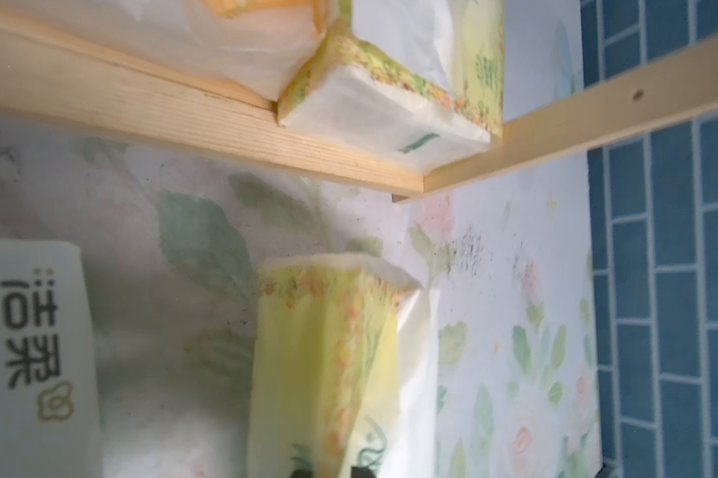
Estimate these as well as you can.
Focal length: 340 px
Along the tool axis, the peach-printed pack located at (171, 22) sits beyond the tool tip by 40 mm.
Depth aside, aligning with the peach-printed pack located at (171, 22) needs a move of 39 mm to the left and 104 mm up.
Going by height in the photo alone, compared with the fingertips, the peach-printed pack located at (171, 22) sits higher.
